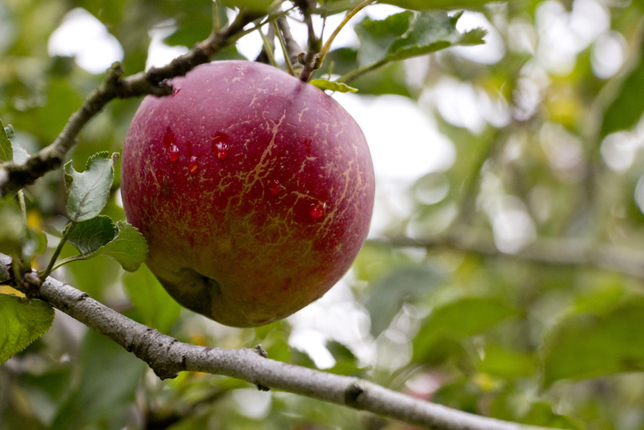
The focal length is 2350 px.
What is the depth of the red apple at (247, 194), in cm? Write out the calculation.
Edges: (246, 60), (246, 328)
Actual size: about 7.0 cm
Size in the image = 328 - 60 = 268 px
Depth = focal length * actual size / size in the image = 2350 * 7.0 / 268 = 61.4 cm
